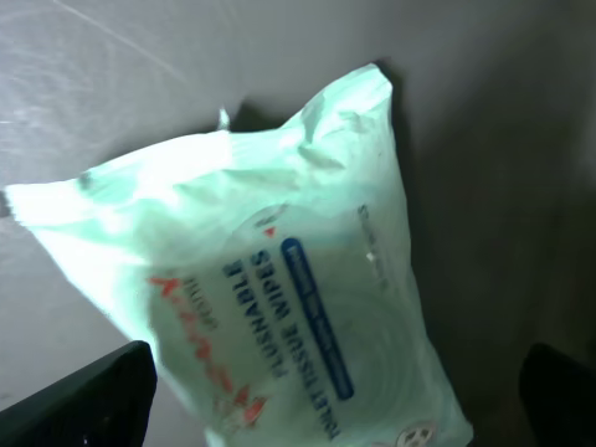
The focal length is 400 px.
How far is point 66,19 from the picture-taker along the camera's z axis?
92mm

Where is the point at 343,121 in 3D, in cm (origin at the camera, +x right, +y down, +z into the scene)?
(1.1, -2.5, 9.7)

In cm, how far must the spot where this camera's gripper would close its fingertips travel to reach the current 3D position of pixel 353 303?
1.6

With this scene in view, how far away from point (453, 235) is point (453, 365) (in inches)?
1.92

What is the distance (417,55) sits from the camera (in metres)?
0.104

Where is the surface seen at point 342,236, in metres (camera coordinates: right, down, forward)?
(0.011, 0.003, 0.098)

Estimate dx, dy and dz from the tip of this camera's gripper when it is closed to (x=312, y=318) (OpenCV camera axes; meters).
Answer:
(-0.004, -0.011, 0.004)

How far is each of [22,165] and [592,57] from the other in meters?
0.155

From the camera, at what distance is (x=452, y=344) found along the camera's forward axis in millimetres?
133

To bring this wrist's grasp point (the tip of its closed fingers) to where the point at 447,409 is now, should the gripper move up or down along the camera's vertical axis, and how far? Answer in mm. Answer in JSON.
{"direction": "down", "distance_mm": 26}

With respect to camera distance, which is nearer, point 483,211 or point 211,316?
point 211,316

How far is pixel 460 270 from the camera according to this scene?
0.125m

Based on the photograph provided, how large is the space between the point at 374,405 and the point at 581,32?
0.398ft

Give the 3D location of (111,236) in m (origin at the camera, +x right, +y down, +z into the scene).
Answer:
(-0.041, 0.003, 0.093)

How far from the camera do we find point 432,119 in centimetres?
10.9

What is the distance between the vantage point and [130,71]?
0.097 metres

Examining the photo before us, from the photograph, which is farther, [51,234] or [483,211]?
[483,211]

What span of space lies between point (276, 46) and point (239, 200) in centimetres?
3.9

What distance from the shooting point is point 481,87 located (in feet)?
0.355

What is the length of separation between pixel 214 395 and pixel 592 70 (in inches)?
5.45

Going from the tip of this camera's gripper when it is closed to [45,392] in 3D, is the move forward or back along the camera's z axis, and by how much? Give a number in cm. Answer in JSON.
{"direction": "back", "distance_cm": 2.1}

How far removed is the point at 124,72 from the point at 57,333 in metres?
0.072

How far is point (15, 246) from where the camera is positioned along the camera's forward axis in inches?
4.18

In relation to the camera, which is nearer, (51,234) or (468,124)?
(51,234)

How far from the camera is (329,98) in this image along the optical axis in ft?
0.321
